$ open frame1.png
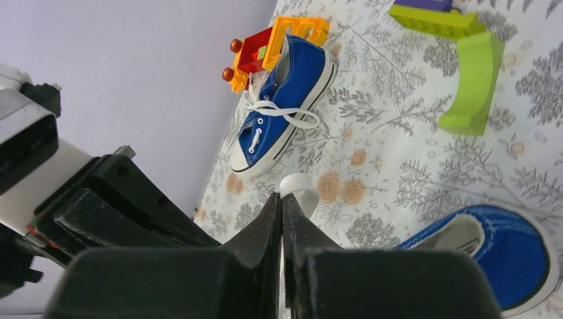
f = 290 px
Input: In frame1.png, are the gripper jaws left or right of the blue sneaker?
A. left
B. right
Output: A.
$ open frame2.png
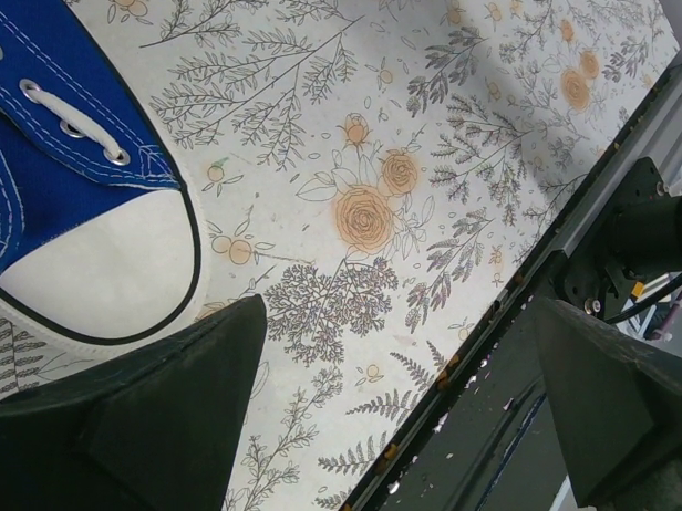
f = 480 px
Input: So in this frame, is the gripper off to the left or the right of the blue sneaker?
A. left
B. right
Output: B.
